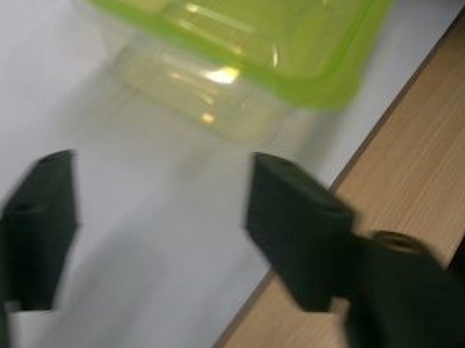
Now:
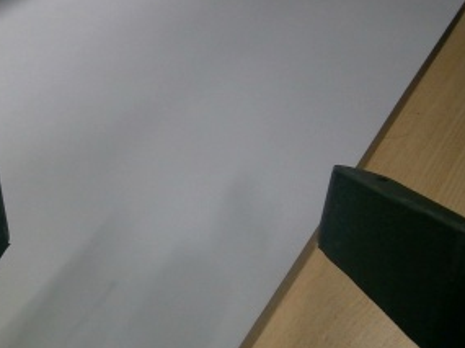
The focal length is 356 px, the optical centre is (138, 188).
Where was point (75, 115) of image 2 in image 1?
[66, 109]
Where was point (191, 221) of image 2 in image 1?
[174, 224]
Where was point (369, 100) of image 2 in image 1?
[355, 111]
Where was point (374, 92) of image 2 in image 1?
[361, 103]
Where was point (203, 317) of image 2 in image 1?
[179, 318]
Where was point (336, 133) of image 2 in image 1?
[321, 143]
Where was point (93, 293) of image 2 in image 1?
[75, 290]
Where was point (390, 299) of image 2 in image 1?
on the gripper
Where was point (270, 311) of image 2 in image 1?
[242, 313]
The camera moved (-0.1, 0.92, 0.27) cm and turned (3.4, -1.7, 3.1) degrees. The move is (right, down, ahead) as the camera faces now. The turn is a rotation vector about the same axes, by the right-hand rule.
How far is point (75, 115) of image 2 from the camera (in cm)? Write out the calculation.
Match in image 1: (66, 109)
Lens distortion: small
With the camera's turn undone = (66, 109) rotated by (-3.4, 1.7, -3.1) degrees = (74, 135)
Disparity in y = 135 - 115 = 20 px
Pixels from centre = 135 - 188 = -53 px
Depth = (focal length · move down - pixels from centre · move ahead) / disparity = (356 · 0.92 - (-53) · 0.27) / 20 = (327.52 - (-14.31)) / 20 = 341.83 / 20 = 17.1 cm
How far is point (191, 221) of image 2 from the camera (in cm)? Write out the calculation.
Match in image 1: (174, 224)
Lens distortion: small
With the camera's turn undone = (174, 224) rotated by (-3.4, 1.7, -3.1) degrees = (188, 243)
Disparity in y = 243 - 221 = 22 px
Pixels from centre = 243 - 188 = 55 px
Depth = (focal length · move down - pixels from centre · move ahead) / disparity = (356 · 0.92 - 55 · 0.27) / 22 = (327.52 - 14.85) / 22 = 312.67 / 22 = 14.2 cm
